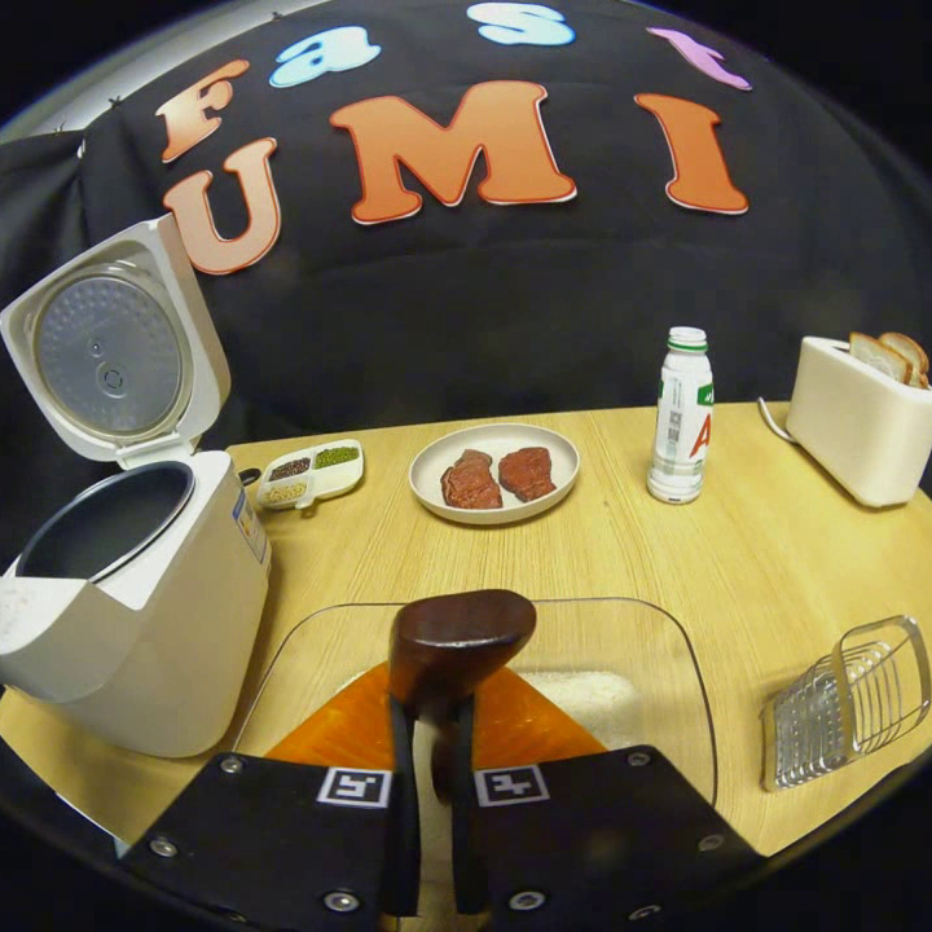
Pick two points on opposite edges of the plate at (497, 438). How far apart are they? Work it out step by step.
Actual size ~ 20.7 cm
Opposite edges: (411, 481), (577, 466)
Apparent size = sqrt((577 - 411)**2 + (481 - 466)**2) = 167 px
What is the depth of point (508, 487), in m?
0.480
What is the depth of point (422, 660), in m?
0.082
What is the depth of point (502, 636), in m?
0.077
